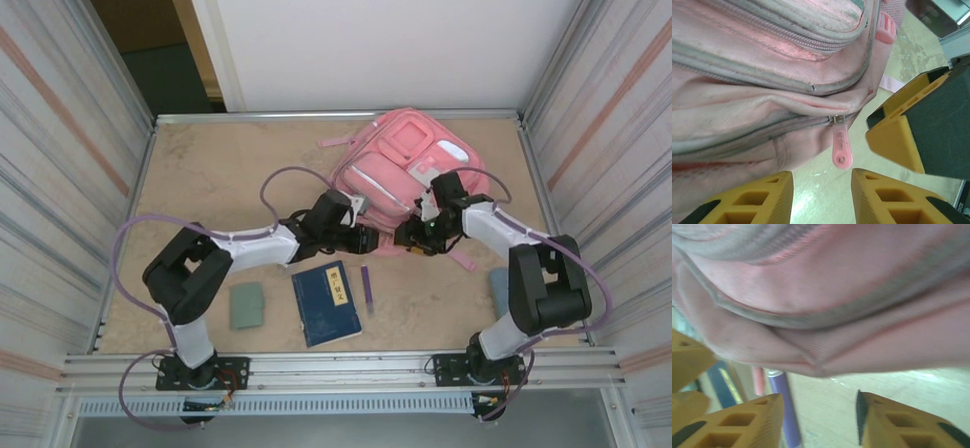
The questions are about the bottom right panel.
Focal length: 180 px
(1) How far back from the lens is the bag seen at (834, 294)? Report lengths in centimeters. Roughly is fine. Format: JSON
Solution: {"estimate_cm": 6}
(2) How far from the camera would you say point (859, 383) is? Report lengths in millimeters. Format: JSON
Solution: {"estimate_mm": 142}
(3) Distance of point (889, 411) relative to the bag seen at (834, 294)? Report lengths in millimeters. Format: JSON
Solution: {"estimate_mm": 50}
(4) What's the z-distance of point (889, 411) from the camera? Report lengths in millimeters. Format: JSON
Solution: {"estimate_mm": 71}
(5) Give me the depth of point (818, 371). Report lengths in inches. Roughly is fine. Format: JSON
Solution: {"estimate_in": 3}
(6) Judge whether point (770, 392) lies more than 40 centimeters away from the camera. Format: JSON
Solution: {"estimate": false}
